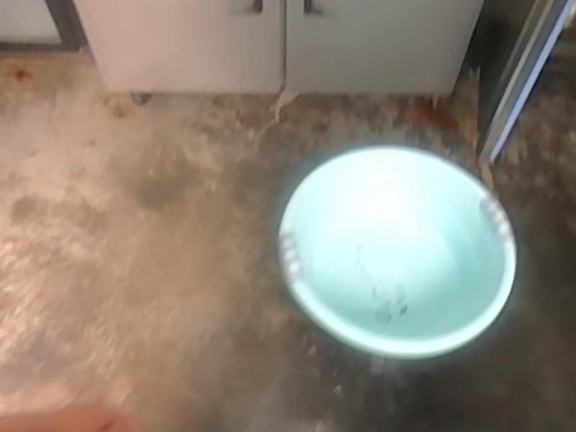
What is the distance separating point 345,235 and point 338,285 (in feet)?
0.494

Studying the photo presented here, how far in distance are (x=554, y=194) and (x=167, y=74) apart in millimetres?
1399

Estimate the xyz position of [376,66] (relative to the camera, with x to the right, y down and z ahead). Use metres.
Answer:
(0.293, -0.495, 1.753)

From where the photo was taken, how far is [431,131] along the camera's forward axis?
6.134ft

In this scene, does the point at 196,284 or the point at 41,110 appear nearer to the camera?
the point at 196,284

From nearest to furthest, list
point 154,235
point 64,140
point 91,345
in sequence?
1. point 91,345
2. point 154,235
3. point 64,140

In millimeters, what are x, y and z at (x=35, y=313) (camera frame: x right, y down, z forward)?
(-722, 280, 1588)

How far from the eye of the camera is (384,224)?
5.227 ft

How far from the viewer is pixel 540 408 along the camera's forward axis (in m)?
1.434

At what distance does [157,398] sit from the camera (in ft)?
4.580

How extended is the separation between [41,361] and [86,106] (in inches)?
35.92

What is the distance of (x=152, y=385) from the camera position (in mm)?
1418

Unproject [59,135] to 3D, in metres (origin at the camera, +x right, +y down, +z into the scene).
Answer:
(-0.788, -0.279, 1.911)

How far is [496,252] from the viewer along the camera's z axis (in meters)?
1.493

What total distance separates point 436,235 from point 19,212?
1294 mm

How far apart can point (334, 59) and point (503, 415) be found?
1.179 m

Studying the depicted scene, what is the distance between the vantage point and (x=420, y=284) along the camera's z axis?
1551 millimetres

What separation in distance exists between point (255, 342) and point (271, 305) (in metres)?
0.118

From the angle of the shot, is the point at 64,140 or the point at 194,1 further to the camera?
the point at 64,140

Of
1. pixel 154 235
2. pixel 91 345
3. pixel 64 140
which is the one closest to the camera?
pixel 91 345

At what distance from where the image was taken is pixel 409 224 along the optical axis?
1.573 meters

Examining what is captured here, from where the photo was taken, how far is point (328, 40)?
65.39 inches

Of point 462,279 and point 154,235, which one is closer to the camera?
point 462,279
